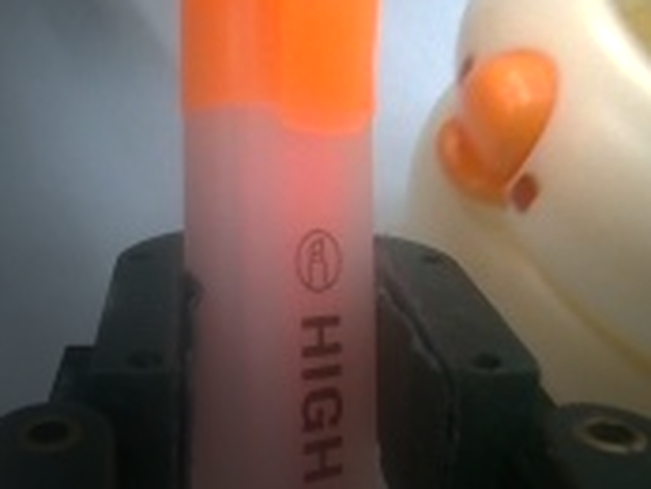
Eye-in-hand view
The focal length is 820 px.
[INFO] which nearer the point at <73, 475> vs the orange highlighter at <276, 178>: The point at <73, 475>
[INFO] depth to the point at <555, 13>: 114 mm
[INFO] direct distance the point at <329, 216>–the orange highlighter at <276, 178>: 7 mm
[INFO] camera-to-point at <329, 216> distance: 85 mm
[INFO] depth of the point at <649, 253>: 104 mm
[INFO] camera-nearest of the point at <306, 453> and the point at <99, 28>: The point at <306, 453>
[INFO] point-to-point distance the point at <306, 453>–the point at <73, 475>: 30 mm
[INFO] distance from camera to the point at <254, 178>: 84 mm
